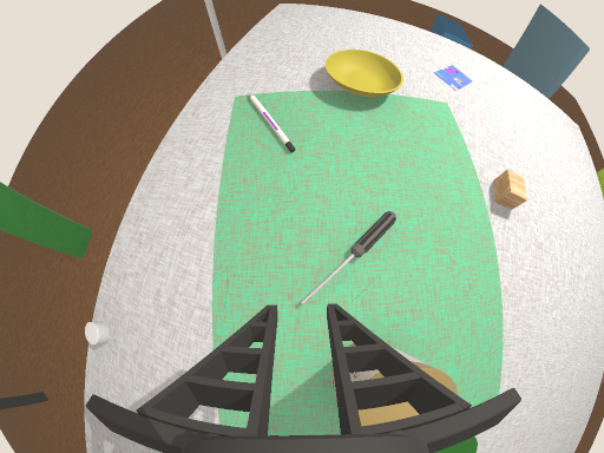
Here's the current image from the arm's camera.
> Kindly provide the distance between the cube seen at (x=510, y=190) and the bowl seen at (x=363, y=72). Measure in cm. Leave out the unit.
26.9
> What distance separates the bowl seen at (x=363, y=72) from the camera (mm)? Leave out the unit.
304
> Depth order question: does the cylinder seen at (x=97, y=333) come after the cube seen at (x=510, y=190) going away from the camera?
No.
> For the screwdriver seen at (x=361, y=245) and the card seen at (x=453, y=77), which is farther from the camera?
card
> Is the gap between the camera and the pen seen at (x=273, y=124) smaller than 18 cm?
No.
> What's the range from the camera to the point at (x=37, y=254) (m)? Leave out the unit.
1.141
